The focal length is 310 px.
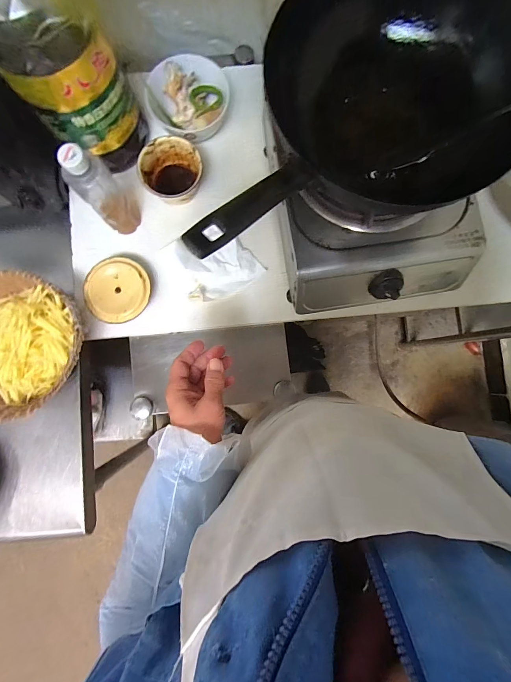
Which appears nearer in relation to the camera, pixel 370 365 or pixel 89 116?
pixel 89 116

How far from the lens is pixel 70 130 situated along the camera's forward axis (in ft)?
1.542

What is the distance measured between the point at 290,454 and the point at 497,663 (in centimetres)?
16.7

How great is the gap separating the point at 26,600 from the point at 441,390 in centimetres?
204.4

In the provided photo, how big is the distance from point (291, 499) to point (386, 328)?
1345 millimetres

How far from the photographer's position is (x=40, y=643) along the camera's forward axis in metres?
1.367

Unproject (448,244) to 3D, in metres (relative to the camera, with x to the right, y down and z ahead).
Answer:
(0.294, -0.147, 0.478)

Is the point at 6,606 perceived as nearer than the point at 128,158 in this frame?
No

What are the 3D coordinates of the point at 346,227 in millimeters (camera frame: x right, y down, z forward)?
(138, -172, 475)

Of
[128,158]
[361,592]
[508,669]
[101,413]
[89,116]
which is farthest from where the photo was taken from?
[101,413]

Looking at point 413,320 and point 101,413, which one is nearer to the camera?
point 101,413

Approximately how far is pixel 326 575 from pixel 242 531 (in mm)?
68

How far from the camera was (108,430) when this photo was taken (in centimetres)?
117.2

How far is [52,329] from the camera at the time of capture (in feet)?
1.732

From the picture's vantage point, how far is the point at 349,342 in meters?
1.428

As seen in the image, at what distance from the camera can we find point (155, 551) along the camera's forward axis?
31.1cm

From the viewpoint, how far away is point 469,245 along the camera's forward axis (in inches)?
18.53

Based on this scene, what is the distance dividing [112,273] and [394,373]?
50.19 inches

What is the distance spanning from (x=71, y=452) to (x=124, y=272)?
33.6 centimetres

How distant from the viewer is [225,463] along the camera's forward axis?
1.086 ft

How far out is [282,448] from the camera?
0.294 metres

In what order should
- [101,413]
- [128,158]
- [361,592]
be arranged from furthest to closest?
[101,413] > [128,158] > [361,592]

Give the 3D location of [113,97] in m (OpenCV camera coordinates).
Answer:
(-0.207, -0.353, 0.456)
